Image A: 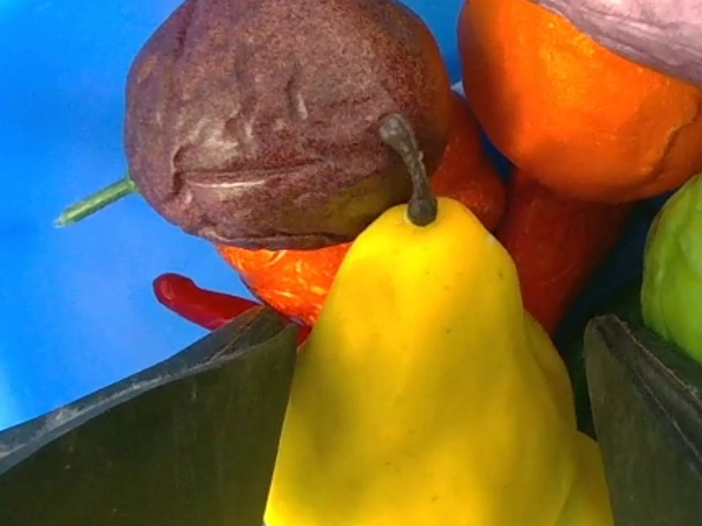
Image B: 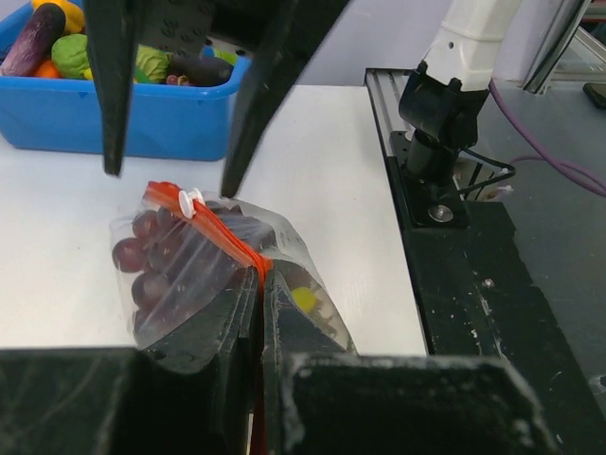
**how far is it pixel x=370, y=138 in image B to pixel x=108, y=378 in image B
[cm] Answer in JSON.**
{"answer_cm": 63.9}

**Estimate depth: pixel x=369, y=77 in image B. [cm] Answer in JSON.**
{"answer_cm": 77.9}

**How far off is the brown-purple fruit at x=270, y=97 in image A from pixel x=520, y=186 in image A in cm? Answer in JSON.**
{"answer_cm": 8.5}

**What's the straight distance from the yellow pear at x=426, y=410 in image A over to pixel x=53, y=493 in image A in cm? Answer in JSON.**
{"answer_cm": 6.4}

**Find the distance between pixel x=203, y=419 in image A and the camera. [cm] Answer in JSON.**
{"answer_cm": 10.0}

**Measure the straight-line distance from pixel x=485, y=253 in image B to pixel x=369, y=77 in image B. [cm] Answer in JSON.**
{"answer_cm": 43.4}

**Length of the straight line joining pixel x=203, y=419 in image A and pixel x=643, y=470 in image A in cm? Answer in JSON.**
{"answer_cm": 6.6}

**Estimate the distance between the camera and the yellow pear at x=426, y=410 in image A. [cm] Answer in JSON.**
{"answer_cm": 11.7}

